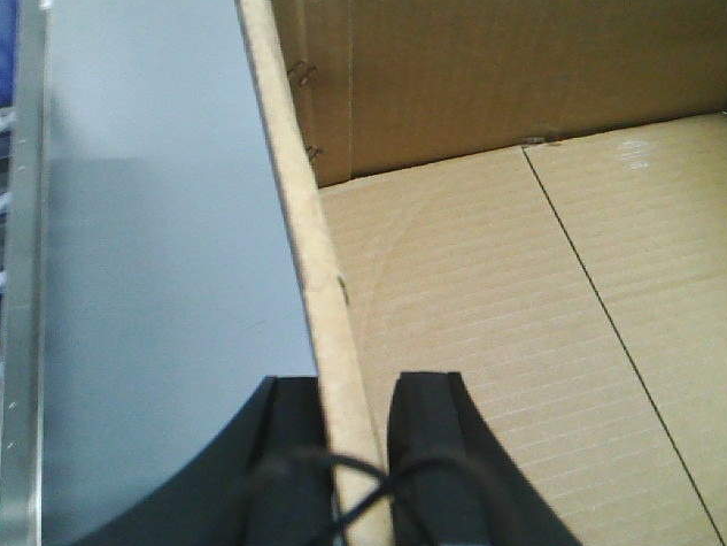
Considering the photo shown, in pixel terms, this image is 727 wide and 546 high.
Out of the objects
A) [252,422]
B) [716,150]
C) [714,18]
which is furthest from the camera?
[716,150]

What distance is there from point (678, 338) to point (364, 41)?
224 millimetres

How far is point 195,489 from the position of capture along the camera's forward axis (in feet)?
0.246

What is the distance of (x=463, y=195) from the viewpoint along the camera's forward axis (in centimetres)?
34.3

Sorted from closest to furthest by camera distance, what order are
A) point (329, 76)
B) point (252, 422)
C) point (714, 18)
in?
point (252, 422)
point (329, 76)
point (714, 18)

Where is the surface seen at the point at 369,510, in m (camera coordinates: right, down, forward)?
(0.001, 0.032, 0.078)

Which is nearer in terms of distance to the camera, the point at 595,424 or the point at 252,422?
the point at 252,422

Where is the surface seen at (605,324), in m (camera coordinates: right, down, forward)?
(0.130, 0.028, 0.312)

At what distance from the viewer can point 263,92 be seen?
0.404 ft

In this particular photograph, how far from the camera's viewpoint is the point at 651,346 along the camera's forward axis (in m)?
0.307

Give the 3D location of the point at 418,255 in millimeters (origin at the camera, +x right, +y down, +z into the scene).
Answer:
(31, -10, 320)

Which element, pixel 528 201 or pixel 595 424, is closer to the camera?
pixel 595 424

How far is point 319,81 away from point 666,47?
0.192 m

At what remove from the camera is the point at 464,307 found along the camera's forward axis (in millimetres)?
310

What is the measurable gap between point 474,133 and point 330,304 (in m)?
0.263

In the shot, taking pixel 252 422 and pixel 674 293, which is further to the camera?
pixel 674 293

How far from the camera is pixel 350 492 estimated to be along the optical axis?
3.18 inches

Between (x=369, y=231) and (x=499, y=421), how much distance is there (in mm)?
122

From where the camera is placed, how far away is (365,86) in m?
0.277

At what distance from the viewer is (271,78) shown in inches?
4.93

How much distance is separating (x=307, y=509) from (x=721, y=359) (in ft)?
0.986

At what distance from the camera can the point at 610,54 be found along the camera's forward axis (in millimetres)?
302

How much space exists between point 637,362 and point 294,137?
0.835 feet
